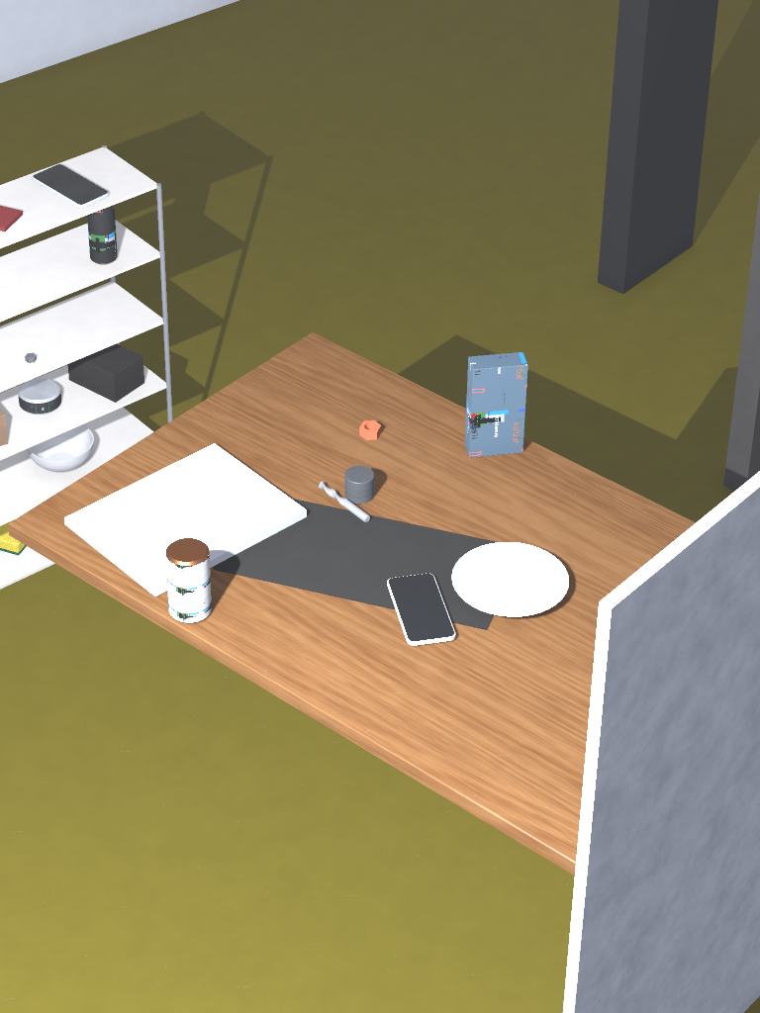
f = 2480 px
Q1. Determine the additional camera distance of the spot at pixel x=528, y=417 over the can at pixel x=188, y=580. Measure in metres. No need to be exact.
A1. 1.8 m.

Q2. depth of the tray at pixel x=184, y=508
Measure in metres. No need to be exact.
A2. 4.0 m.

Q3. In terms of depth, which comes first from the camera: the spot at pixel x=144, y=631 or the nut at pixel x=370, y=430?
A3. The nut at pixel x=370, y=430.

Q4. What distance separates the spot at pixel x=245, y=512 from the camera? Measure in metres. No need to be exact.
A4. 4.0 m.

